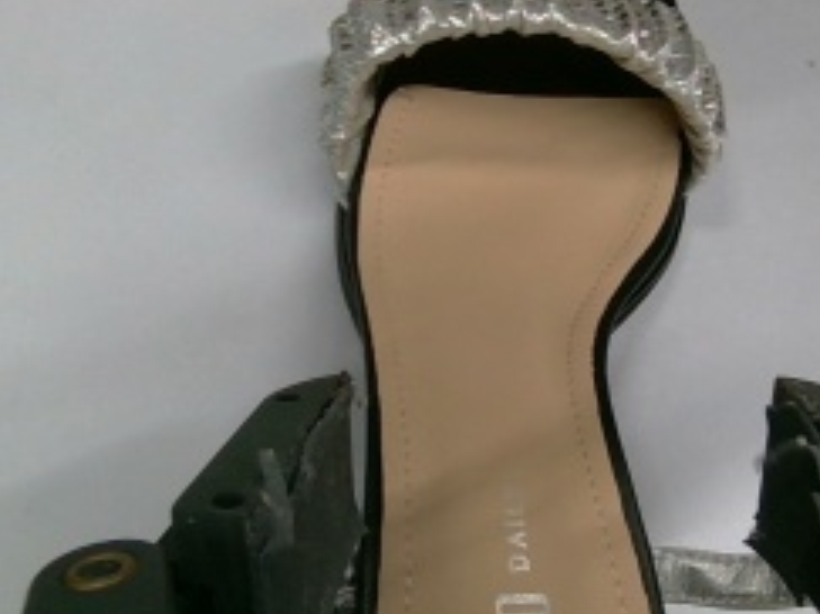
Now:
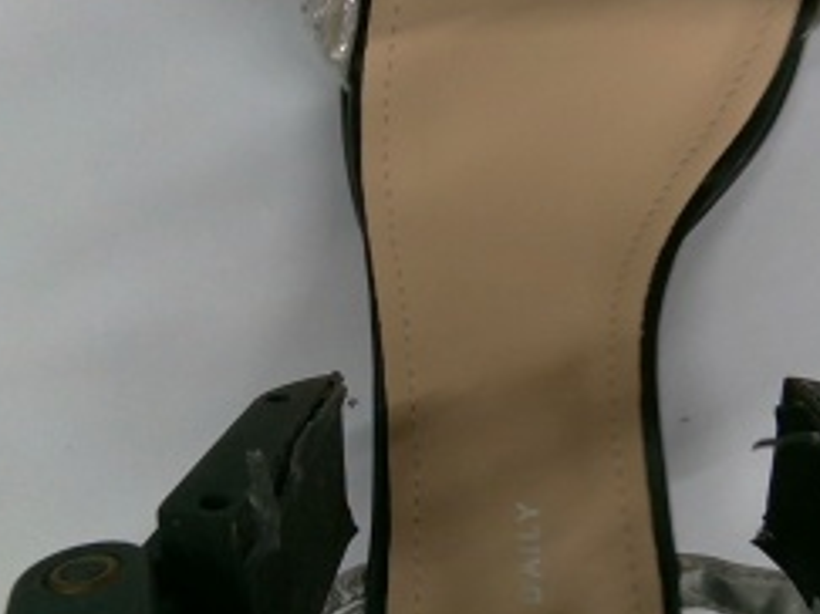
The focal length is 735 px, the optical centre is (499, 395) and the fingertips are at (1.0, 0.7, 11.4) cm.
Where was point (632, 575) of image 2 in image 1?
[614, 571]
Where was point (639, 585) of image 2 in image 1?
[622, 582]
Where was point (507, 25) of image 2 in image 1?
[471, 166]
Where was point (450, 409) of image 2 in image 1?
[436, 427]
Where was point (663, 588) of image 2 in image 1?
[644, 586]
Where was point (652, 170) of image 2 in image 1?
[586, 268]
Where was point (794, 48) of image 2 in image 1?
[679, 200]
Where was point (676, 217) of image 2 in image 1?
[609, 298]
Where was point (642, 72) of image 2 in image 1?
[574, 198]
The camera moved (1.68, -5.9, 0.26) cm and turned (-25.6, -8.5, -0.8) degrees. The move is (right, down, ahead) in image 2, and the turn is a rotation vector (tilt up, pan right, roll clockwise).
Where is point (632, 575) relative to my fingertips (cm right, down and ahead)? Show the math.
Same point in image 1: (614, 571)
Lens distortion: small
With the camera's turn undone = (614, 571) rotated by (25.6, 8.5, 0.8) degrees = (730, 239)
Shift in y = 239 - 575 = -336 px
Pixels from centre = 239 - 395 = -156 px
Depth = (focal length · move down - pixels from centre · move ahead) / shift = (735 · (-5.9) - (-156) · 0.26) / (-336) = (-4336.5 - (-40.56)) / (-336) = -4295.94 / (-336) = 12.8 cm
Right of the camera = (x - centre x) · depth / focal length = (632 - 499) · 12.8 / 735 = 2.3 cm
Down from the camera = (y - centre y) · depth / focal length = (575 - 395) · 12.8 / 735 = 3.1 cm
Offset = (right, down, depth) - fingertips = (2.3, 3.1, 12.8) - (1.0, 0.7, 11.4) = (1.3, 2.4, 1.4) cm
Between the fingers? no
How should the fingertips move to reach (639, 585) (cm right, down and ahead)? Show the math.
Same point in image 1: (622, 582)
Lens distortion: small
With the camera's turn undone = (622, 582) rotated by (25.6, 8.5, 0.8) degrees = (737, 250)
Shift in y = 250 - 585 = -335 px
Pixels from centre = 250 - 395 = -145 px
Depth = (focal length · move down - pixels from centre · move ahead) / shift = (735 · (-5.9) - (-145) · 0.26) / (-335) = (-4336.5 - (-37.7)) / (-335) = -4298.8 / (-335) = 12.8 cm
Right of the camera = (x - centre x) · depth / focal length = (639 - 499) · 12.8 / 735 = 2.4 cm
Down from the camera = (y - centre y) · depth / focal length = (585 - 395) · 12.8 / 735 = 3.3 cm
Offset = (right, down, depth) - fingertips = (2.4, 3.3, 12.8) - (1.0, 0.7, 11.4) = (1.4, 2.6, 1.4) cm
Between the fingers? no
